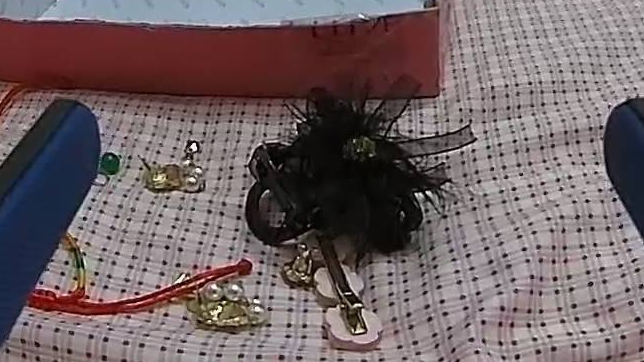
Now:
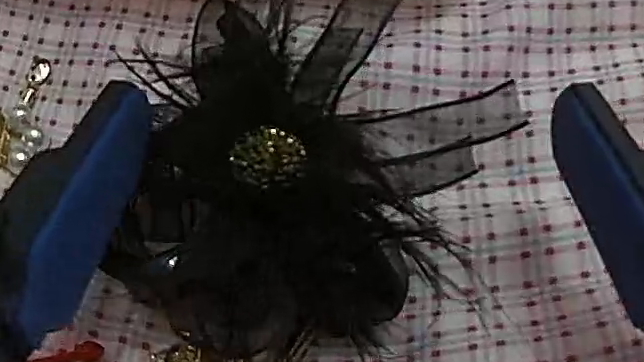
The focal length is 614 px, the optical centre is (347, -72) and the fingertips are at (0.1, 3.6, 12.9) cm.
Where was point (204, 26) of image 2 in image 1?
[307, 105]
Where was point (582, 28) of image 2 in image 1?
[501, 108]
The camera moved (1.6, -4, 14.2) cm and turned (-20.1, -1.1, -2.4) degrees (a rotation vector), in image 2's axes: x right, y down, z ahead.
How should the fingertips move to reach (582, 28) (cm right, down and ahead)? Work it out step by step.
Match in image 1: (501, 108)
Lens distortion: too large to triangulate
Estimated depth ≈ 16.0 cm
Right of the camera ≈ 6.5 cm
Down from the camera ≈ 2.8 cm
From the fingertips = (right, down, depth) − fingertips = (6.5, 2.8, 16.0) − (0.1, 3.6, 12.9) = (6.4, -0.8, 3.1) cm
Would closing now pinch that exact spot? no
